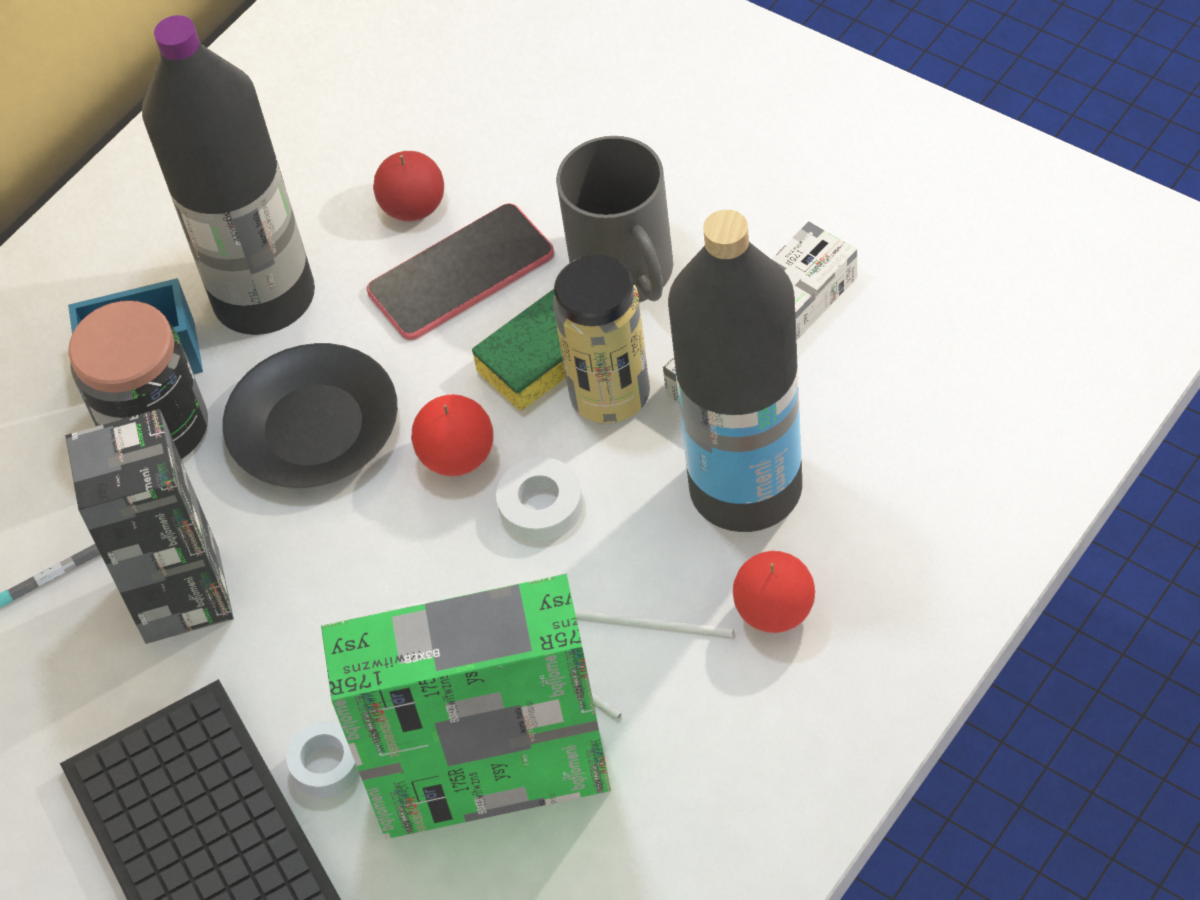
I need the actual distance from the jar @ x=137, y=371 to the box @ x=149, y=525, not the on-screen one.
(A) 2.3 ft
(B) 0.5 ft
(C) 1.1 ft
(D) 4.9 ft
(B)
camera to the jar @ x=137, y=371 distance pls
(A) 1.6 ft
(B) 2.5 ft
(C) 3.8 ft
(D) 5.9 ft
(D)
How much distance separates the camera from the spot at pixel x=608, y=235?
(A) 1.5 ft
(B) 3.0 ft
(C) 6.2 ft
(C)
